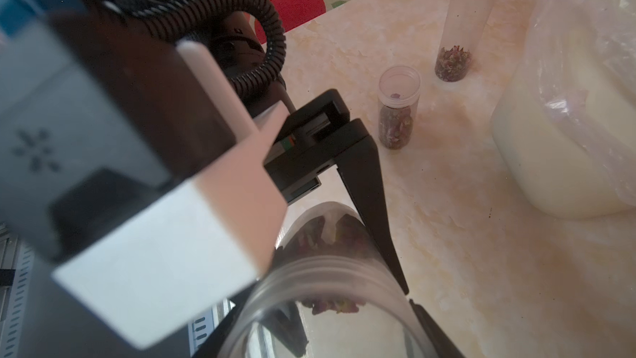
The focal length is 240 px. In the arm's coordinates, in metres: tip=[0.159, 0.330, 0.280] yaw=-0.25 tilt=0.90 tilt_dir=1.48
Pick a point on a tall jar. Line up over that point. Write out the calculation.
Tall jar: at (455, 31)
Where the gripper would land: (364, 303)
Error right in the picture ≈ 0.160 m
Error up in the picture ≈ 0.342 m
Picture right, in the arm's axes = (cos(yaw), sin(yaw)) = (cos(-0.25), sin(-0.25)) = (0.969, -0.247)
Picture up, in the arm's axes = (-sin(yaw), cos(yaw)) = (0.247, 0.969)
Move = error right · picture right + error up · picture up = 0.160 · (0.969, -0.247) + 0.342 · (0.247, 0.969) = (0.240, 0.292) m
New position = tip + move = (0.159, 0.330) + (0.240, 0.292) = (0.399, 0.622) m
Distance to move = √(0.240² + 0.292²) = 0.378 m
Lined up before the move (within 0.02 m)? 0.378 ≥ 0.02, so no
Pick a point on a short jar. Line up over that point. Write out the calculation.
Short jar: at (398, 107)
Where the gripper would land: (364, 303)
Error right in the picture ≈ 0.063 m
Error up in the picture ≈ 0.217 m
Picture right, in the arm's axes = (cos(yaw), sin(yaw)) = (cos(-0.25), sin(-0.25)) = (0.969, -0.247)
Picture up, in the arm's axes = (-sin(yaw), cos(yaw)) = (0.247, 0.969)
Move = error right · picture right + error up · picture up = 0.063 · (0.969, -0.247) + 0.217 · (0.247, 0.969) = (0.115, 0.195) m
New position = tip + move = (0.159, 0.330) + (0.115, 0.195) = (0.274, 0.525) m
Distance to move = √(0.115² + 0.195²) = 0.226 m
Lined up before the move (within 0.02 m)? 0.226 ≥ 0.02, so no
